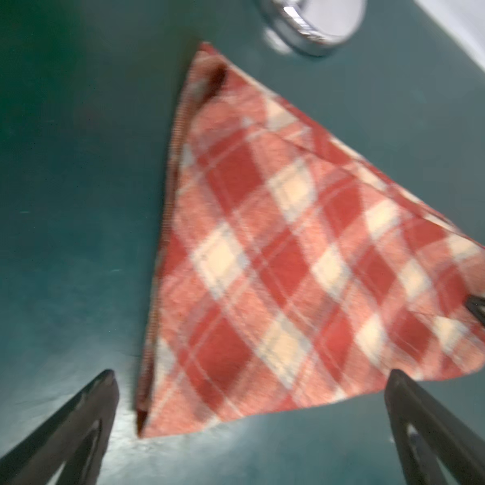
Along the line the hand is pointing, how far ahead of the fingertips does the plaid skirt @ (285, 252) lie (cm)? Still 15 cm.
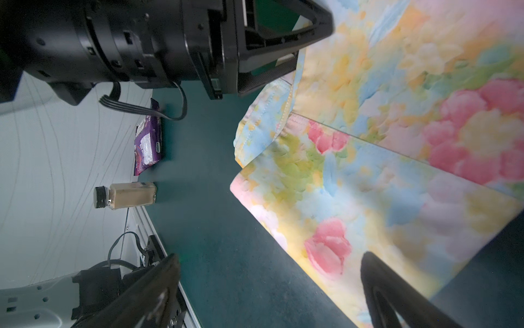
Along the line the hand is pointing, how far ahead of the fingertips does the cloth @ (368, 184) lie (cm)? Still 6 cm.
